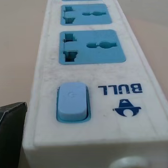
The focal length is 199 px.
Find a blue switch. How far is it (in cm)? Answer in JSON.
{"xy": [73, 103], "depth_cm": 7.1}
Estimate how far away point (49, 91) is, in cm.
8.0
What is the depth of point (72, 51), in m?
0.098
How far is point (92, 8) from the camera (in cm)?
13.2
